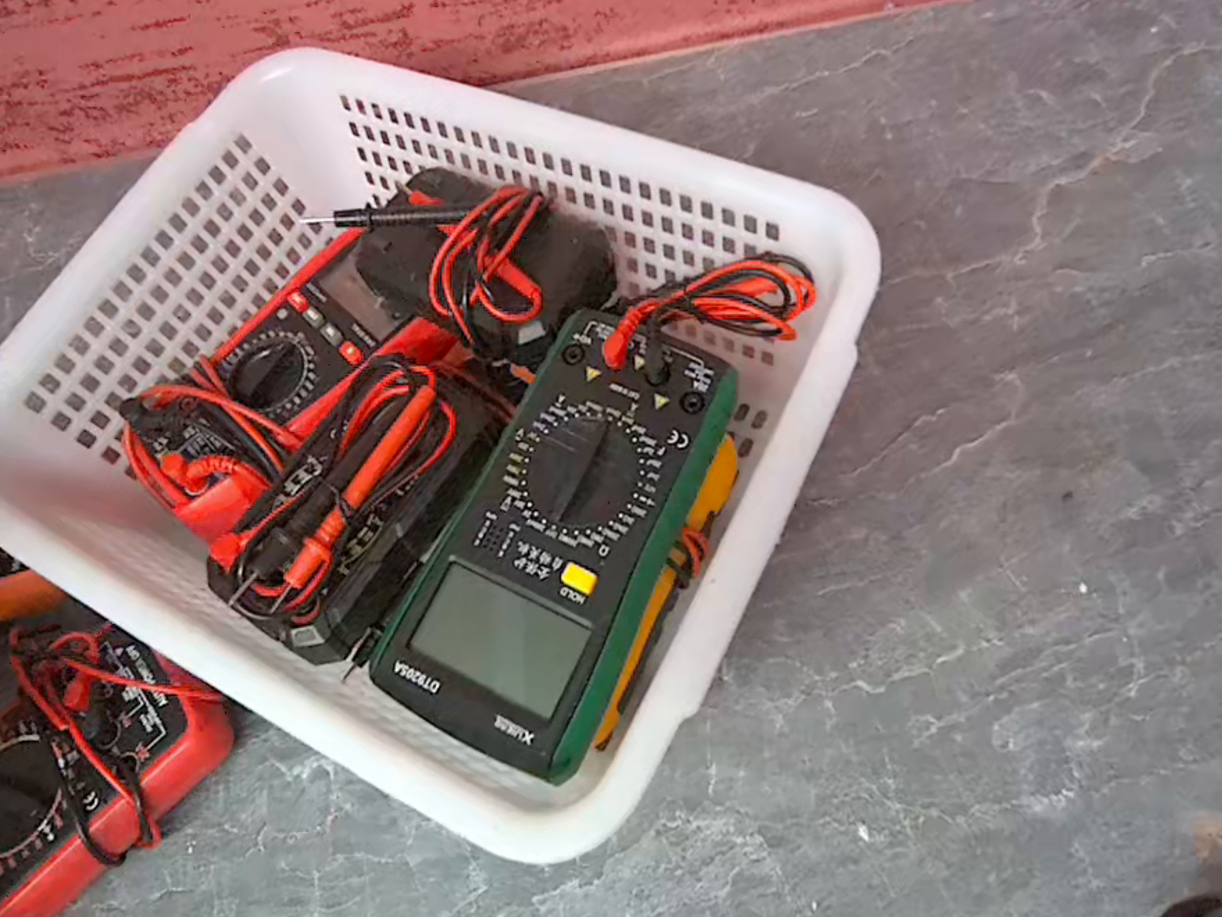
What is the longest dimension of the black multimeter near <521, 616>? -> Best guess, 16.1 cm.
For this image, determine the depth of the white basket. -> That's 49.6 cm.
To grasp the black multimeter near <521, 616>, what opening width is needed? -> Just about 8.1 cm.
